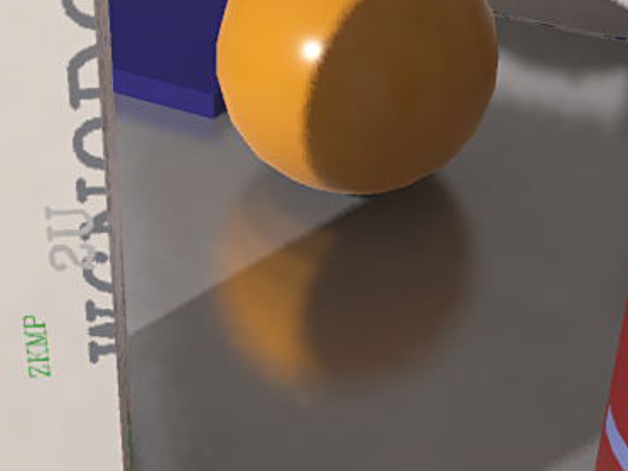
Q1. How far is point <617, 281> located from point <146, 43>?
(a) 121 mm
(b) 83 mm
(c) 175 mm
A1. c

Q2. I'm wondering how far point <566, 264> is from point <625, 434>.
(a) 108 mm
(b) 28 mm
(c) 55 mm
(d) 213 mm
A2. a

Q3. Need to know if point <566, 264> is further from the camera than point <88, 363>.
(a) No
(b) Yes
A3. b

